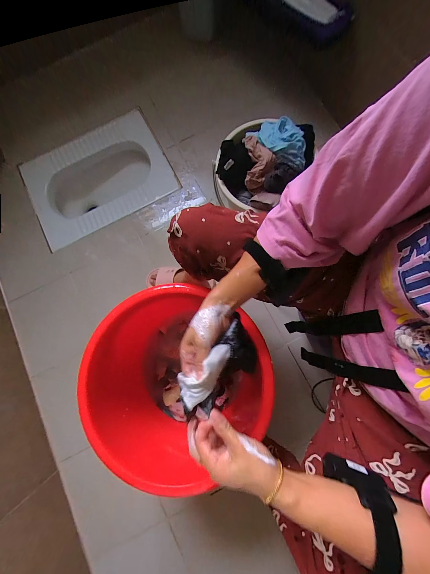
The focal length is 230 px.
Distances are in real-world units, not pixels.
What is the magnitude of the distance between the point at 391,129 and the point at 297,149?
0.466 meters

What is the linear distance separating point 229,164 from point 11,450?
98.0cm

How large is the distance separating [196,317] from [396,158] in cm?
28.1

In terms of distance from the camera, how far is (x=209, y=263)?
411 mm

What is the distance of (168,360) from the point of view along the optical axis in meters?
0.661

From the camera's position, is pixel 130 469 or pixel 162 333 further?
pixel 162 333

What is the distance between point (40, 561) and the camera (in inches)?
23.34

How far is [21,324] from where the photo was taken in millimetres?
791

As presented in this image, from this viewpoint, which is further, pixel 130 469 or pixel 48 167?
pixel 48 167

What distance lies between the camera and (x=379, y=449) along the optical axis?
371 millimetres

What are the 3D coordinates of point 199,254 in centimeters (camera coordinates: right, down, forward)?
(-2.7, -5.6, 38.9)

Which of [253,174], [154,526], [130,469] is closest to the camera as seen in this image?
[130,469]

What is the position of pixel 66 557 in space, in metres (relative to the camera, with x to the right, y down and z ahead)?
(-0.417, 0.759, 0.638)

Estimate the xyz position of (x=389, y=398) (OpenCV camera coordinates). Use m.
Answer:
(0.260, 0.166, 0.339)

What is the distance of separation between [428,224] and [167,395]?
0.653 meters

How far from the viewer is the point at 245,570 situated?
0.708 m

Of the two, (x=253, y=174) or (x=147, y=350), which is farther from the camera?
(x=147, y=350)

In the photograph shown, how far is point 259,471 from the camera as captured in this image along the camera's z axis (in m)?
0.270

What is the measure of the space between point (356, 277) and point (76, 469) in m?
0.994

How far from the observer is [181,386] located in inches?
13.11

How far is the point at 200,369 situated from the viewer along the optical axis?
317mm

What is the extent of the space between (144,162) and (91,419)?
924mm

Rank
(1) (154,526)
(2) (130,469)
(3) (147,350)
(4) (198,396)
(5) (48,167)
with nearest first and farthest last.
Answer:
(4) (198,396) < (2) (130,469) < (3) (147,350) < (1) (154,526) < (5) (48,167)
